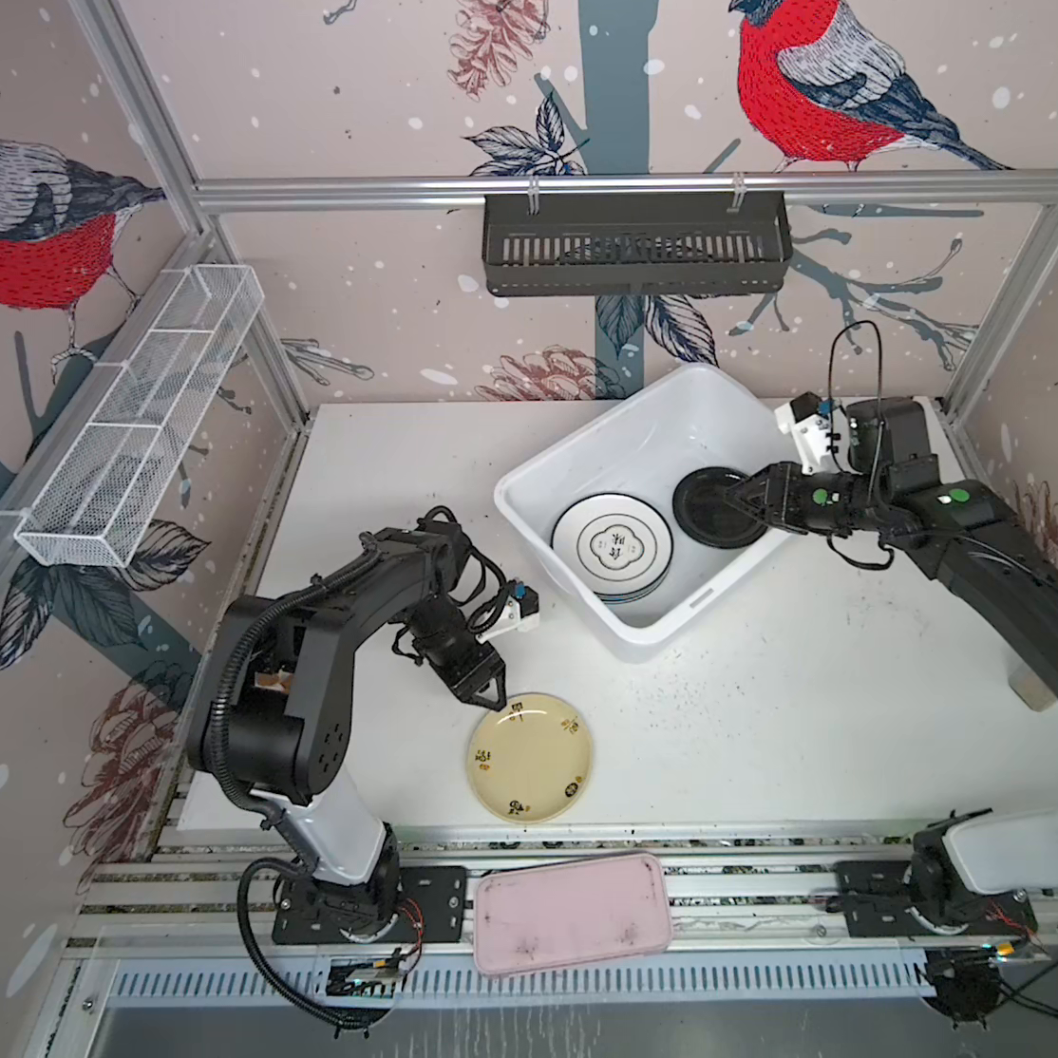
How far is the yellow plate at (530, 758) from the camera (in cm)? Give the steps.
Opposite edges: (472, 787), (589, 728)
Physical size ~ 15.6 cm
Apparent size = sqrt((589 - 472)**2 + (787 - 728)**2) = 131 px
Focal length ~ 690 px
Depth = focal length * physical size / apparent size = 690 * 15.6 / 131 = 82.2 cm
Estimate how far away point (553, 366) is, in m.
1.216
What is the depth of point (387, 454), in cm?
118.8
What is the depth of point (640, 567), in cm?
99.7
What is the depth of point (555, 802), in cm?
80.8
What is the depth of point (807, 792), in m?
0.838
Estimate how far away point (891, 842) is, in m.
0.809
